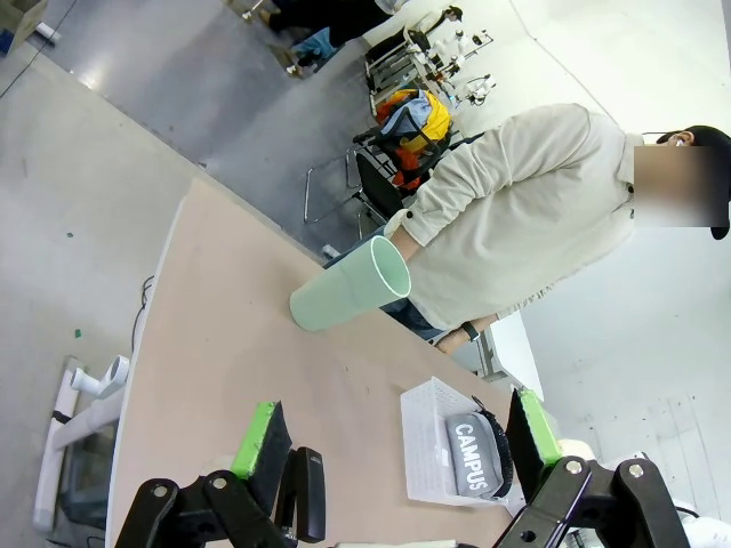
Planning a pinch grasp: is the cup narrower than the 170 millimetres finger gap?
Answer:
Yes
Depth of the cup from the viewer?
Answer:
530 millimetres
How far from the camera would you say the basket is?
Answer:
650 millimetres
Roughly how far is the cup at (347, 296) from the pouch at (479, 458) in the actual scene?
Answer:
495 millimetres
Estimate the actual length of the cup.
Answer:
172 millimetres
